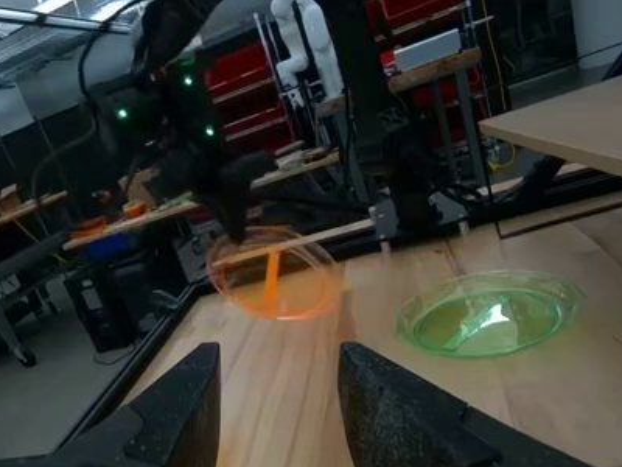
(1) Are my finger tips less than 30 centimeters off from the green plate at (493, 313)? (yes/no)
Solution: no
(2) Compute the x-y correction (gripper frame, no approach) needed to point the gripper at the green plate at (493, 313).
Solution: right by 22.8 centimeters and down by 13.6 centimeters
